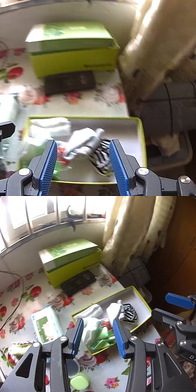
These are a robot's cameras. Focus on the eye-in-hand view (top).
1. how far between the white sock at [82, 138] and the folded white cloth at [50, 127]
I need it in millimeters. Reply in plain English.
Measured point to point, the white sock at [82, 138] and the folded white cloth at [50, 127] are 92mm apart.
2. How far from the camera would you say the green carton at [73, 49] is? I need it in millimeters. Reply in plain English.
The estimated depth of the green carton at [73, 49] from the camera is 403mm.
3. Please tell me the depth of the black-and-white striped sock at [102, 159] as seen from the camera. I need it in millimeters. Reply in plain English.
The black-and-white striped sock at [102, 159] sits 299mm from the camera.
4. Tell me the distance between the camera and the white sock at [82, 138]. I need it in millimeters. Reply in plain English.
The white sock at [82, 138] is at a depth of 300mm.
5. Longest side of the dark phone at [69, 82] — how long? I need it in millimeters. Reply in plain English.
Along its longest axis, the dark phone at [69, 82] measures 164mm.
